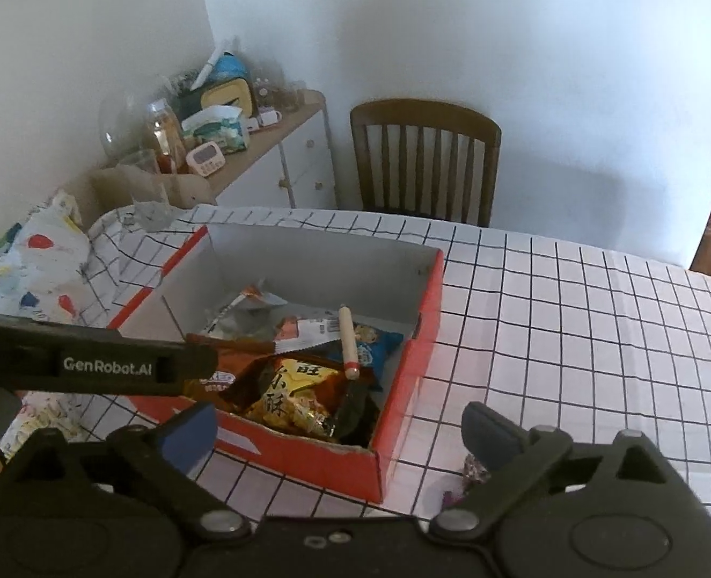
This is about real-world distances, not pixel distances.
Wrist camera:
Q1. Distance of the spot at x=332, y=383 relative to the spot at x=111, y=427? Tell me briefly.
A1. roughly 0.254 metres

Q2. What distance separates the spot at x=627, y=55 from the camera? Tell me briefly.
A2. The depth is 0.724 metres.

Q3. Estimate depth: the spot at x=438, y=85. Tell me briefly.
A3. Roughly 0.982 metres.

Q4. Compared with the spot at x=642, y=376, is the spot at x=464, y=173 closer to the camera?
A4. No

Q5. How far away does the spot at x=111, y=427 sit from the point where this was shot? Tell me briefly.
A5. It's about 0.352 metres away.

